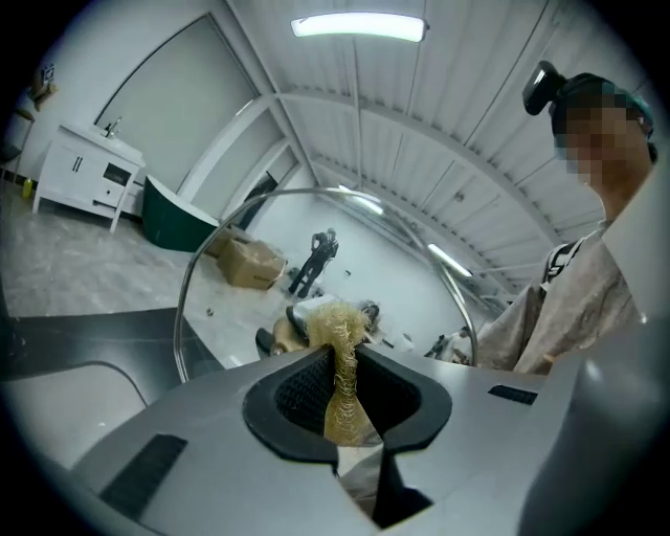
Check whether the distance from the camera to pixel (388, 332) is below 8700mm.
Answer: yep
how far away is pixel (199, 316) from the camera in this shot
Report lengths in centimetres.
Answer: 109.5
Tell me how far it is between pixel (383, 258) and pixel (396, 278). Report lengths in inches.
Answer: 27.4
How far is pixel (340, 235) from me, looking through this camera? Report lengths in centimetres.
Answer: 461.9
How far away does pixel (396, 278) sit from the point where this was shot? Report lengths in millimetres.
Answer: 4353
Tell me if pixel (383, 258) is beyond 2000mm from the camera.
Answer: yep
